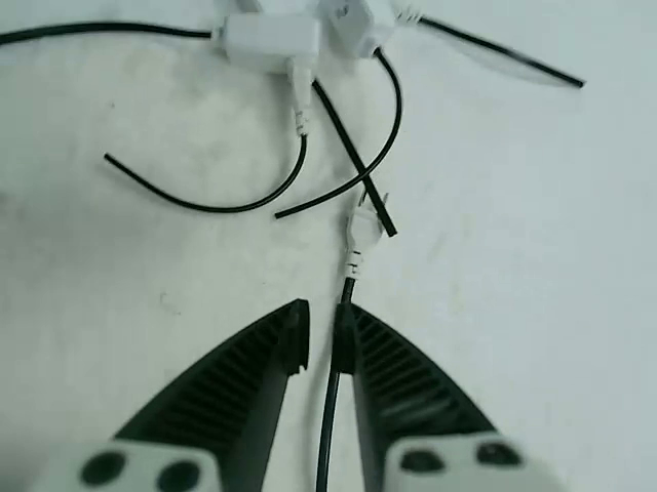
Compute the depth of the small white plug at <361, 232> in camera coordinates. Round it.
~25 centimetres
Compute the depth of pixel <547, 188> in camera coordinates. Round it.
~29 centimetres
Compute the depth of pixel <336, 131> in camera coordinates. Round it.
~27 centimetres
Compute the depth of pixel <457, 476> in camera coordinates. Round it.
~7 centimetres
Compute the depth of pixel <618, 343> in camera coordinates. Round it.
~28 centimetres
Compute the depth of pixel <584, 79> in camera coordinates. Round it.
~32 centimetres
